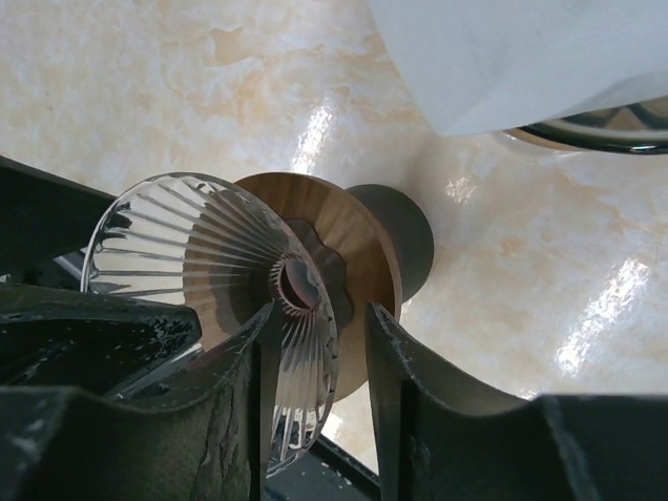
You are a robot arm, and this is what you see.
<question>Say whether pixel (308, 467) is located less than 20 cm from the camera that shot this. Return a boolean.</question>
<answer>false</answer>
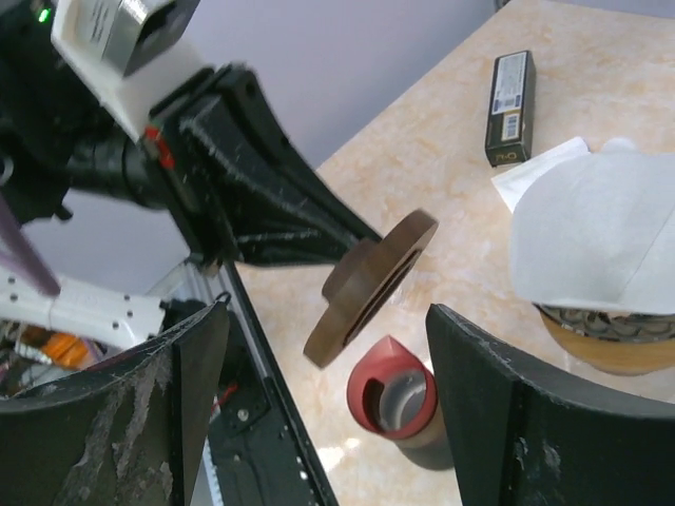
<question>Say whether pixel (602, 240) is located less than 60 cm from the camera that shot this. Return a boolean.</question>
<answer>true</answer>
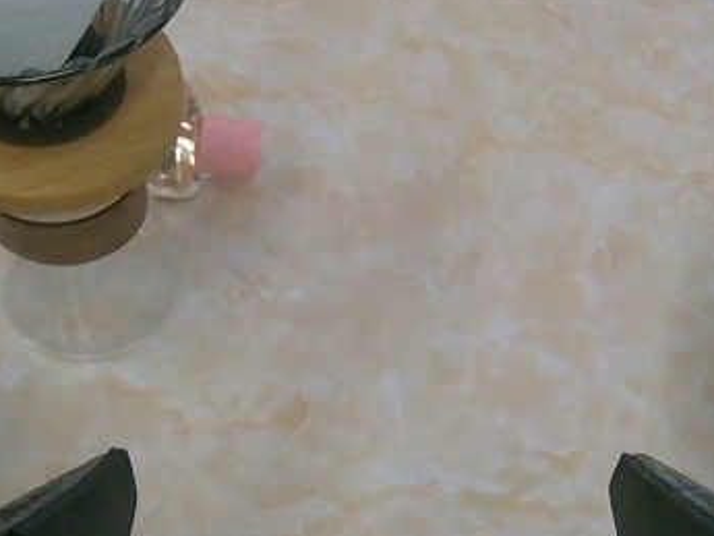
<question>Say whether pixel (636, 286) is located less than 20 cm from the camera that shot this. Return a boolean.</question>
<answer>false</answer>
